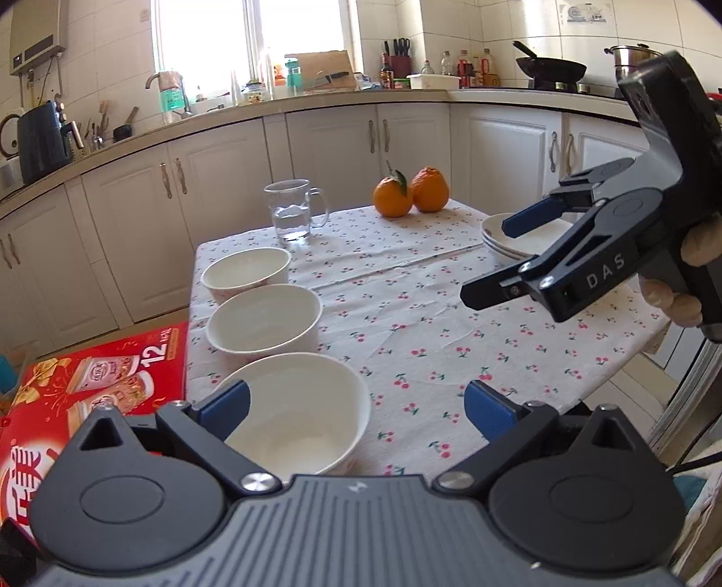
The spot at (184,219) lies at roughly 1127 millimeters from the camera.
Taking the spot at (410,572) as the reference, the spot at (507,185) is farther away by 1147 millimeters.
The vector from the spot at (195,287) to the spot at (357,271) has a length of 244 millimeters.
From the lens, the spot at (357,271) is about 459 millimeters away.
Measured from the camera, the spot at (195,287) is 464 millimeters away.
The scene depth at the spot at (270,546) is 40 millimeters.
